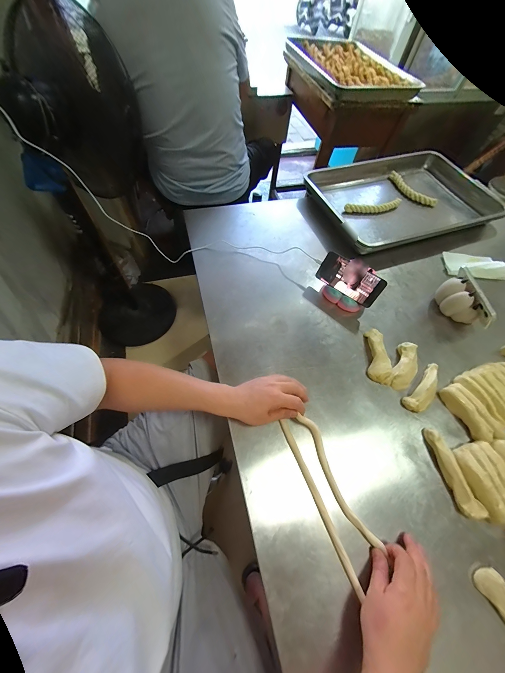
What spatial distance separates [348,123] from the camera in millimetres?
1022

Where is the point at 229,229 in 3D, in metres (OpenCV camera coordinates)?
(-0.078, -0.362, 0.806)

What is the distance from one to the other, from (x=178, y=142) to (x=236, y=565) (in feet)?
4.837

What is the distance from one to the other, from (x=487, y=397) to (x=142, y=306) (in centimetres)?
151.6

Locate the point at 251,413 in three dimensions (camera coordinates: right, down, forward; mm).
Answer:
(-2, 140, 431)

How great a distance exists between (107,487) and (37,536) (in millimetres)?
75

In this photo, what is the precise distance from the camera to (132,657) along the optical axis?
238 mm

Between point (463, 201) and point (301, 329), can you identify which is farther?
point (463, 201)

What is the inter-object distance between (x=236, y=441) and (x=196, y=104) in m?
0.973

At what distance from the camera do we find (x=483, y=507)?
0.420 m

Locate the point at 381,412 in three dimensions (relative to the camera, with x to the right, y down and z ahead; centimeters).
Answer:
(27.7, 16.4, 50.9)

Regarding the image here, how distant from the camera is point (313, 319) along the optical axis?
0.606 m

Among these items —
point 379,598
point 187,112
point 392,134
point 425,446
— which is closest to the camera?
point 379,598

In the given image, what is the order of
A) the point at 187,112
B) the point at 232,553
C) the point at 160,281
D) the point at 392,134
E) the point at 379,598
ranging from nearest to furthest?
the point at 379,598 < the point at 187,112 < the point at 232,553 < the point at 392,134 < the point at 160,281

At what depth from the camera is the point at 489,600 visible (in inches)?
14.64

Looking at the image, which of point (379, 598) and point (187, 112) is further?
point (187, 112)

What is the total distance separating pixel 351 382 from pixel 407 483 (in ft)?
0.682

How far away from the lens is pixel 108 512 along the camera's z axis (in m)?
0.254

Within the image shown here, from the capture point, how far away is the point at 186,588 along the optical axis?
1.343 feet

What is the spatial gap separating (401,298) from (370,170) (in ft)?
2.019

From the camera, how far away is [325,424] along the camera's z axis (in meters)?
0.491

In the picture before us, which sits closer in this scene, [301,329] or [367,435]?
[367,435]

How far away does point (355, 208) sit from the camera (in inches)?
32.43
